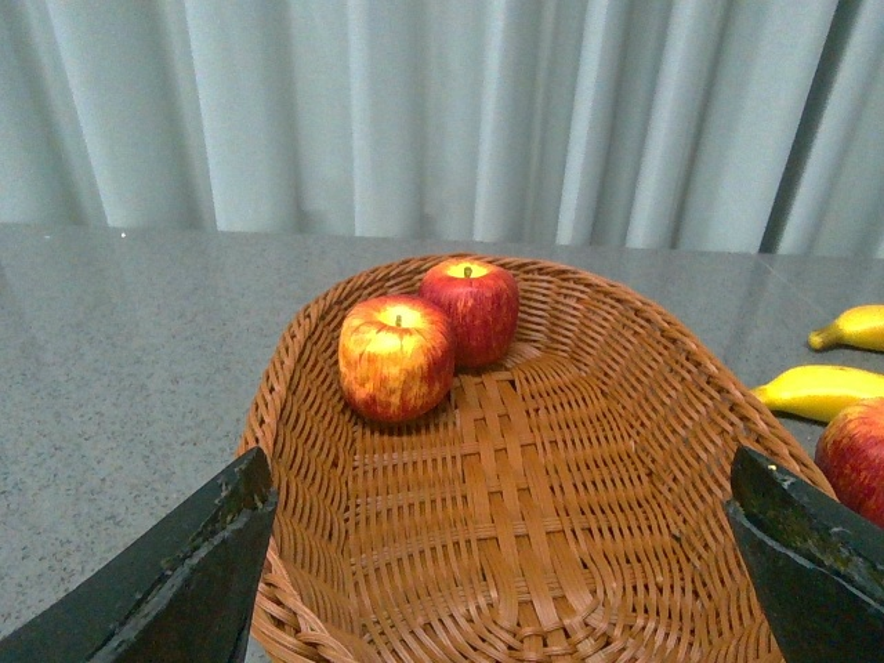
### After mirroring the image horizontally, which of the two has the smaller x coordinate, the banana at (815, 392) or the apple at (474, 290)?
The banana

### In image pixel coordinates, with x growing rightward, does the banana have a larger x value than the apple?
Yes

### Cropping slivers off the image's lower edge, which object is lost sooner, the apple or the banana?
The banana

